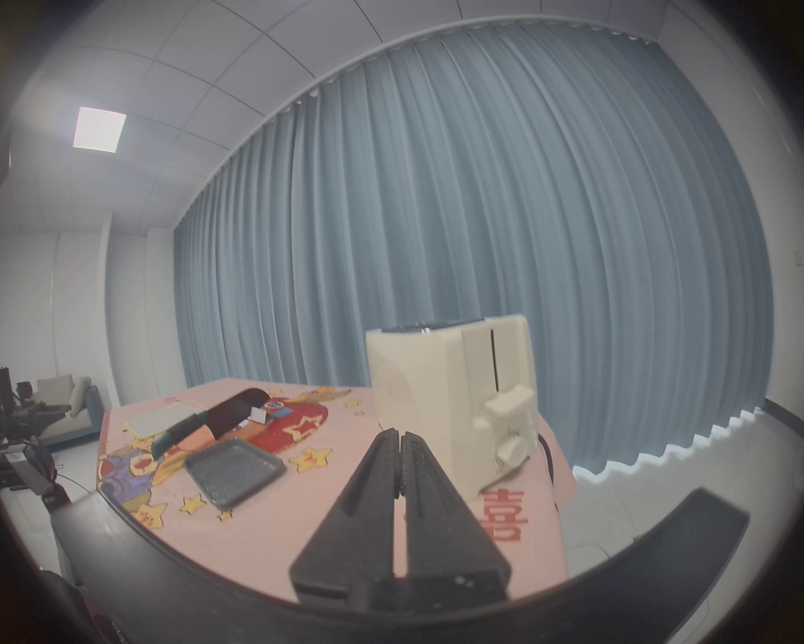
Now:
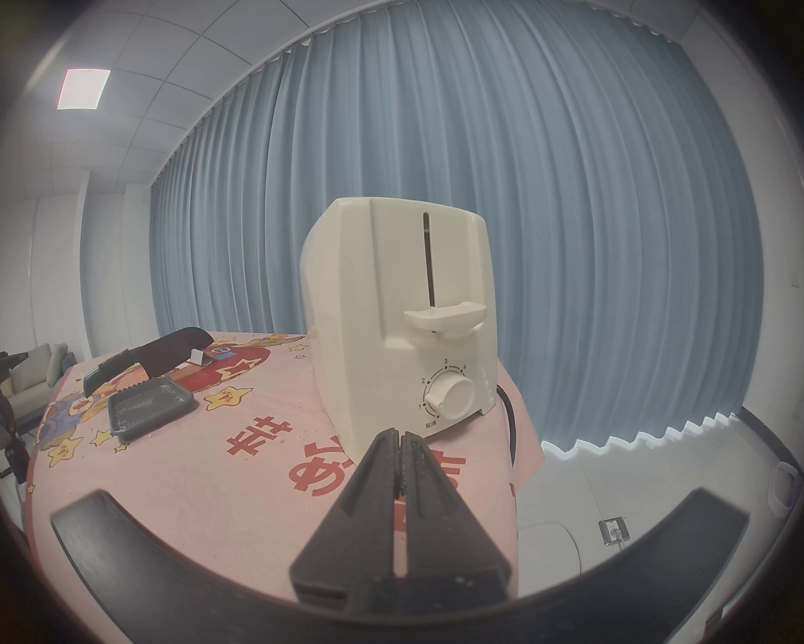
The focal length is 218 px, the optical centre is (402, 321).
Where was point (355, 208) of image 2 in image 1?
[454, 340]
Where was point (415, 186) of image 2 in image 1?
[434, 235]
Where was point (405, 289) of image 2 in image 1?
[483, 387]
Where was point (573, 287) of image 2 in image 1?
[591, 316]
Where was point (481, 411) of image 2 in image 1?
[529, 456]
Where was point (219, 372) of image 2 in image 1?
[287, 432]
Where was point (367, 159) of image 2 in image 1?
[387, 212]
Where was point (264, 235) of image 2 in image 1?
[292, 284]
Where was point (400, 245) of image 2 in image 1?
[479, 358]
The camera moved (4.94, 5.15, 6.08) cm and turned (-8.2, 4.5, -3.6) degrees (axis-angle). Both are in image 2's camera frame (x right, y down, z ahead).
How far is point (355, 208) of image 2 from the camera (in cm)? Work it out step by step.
Same point in image 1: (454, 340)
Lens distortion: too large to triangulate
Estimated depth ≈ 10.4 cm
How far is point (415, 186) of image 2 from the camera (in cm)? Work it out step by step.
Same point in image 1: (434, 235)
Lens distortion: too large to triangulate
Estimated depth ≈ 78.2 cm
